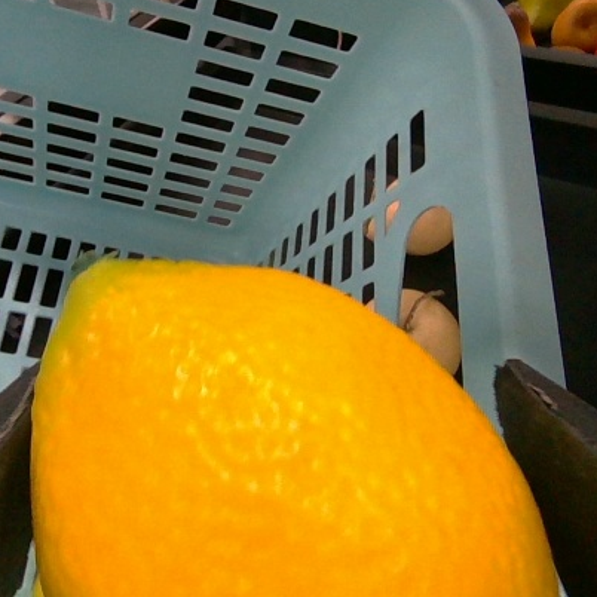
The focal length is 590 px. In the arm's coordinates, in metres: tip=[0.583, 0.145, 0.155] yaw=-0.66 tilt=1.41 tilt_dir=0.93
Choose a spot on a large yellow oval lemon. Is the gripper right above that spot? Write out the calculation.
Large yellow oval lemon: pixel (269, 419)
Spot straight below the gripper: (272, 380)
Error right in the image ≈ 0.001 m
Error up in the image ≈ -0.024 m
Image right, in the arm's axes = (cos(yaw), sin(yaw)) = (cos(-0.66), sin(-0.66)) = (0.790, -0.613)
Image up, in the arm's axes = (-sin(yaw), cos(yaw)) = (0.613, 0.790)
Move = error right * image right + error up * image up = 0.001 * (0.790, -0.613) + (-0.024) * (0.613, 0.790) = (-0.014, -0.020) m
Target = tip + move = (0.583, 0.145) + (-0.014, -0.020) = (0.569, 0.125) m
Length of the move = sqrt((-0.014)^2 + (-0.020)^2) = 0.024 m
Lined up (within 0.02 m)? 0.024 >= 0.02, so no
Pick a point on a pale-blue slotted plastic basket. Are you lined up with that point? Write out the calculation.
Pale-blue slotted plastic basket: pixel (465, 46)
Spot straight below the gripper: (272, 380)
Error right in the image ≈ 0.071 m
Error up in the image ≈ 0.129 m
Image right, in the arm's axes = (cos(yaw), sin(yaw)) = (cos(-0.66), sin(-0.66)) = (0.790, -0.613)
Image up, in the arm's axes = (-sin(yaw), cos(yaw)) = (0.613, 0.790)
Move = error right * image right + error up * image up = 0.071 * (0.790, -0.613) + 0.129 * (0.613, 0.790) = (0.135, 0.058) m
Target = tip + move = (0.583, 0.145) + (0.135, 0.058) = (0.718, 0.203) m
Length of the move = sqrt(0.135^2 + 0.058^2) = 0.147 m
Lined up (within 0.02 m)? 0.147 >= 0.02, so no
